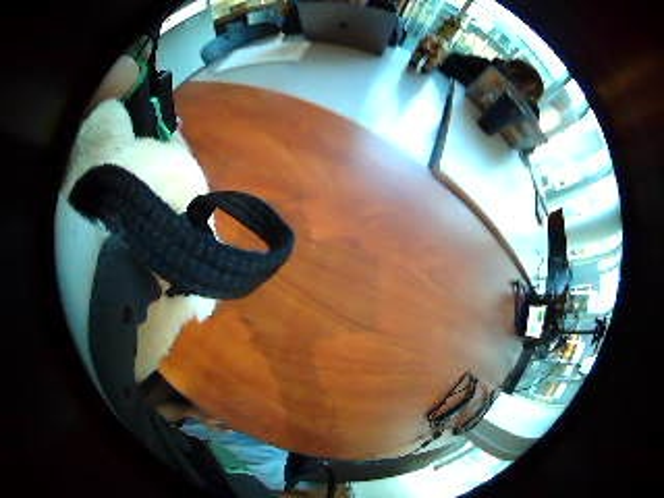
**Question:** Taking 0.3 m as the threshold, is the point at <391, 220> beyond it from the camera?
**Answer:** No

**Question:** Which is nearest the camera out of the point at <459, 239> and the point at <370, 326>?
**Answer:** point at <370, 326>

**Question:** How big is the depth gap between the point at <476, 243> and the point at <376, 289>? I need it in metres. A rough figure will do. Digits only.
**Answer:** 0.04

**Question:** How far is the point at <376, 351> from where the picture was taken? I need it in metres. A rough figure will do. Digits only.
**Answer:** 0.18

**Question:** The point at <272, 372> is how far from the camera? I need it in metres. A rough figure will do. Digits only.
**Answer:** 0.16

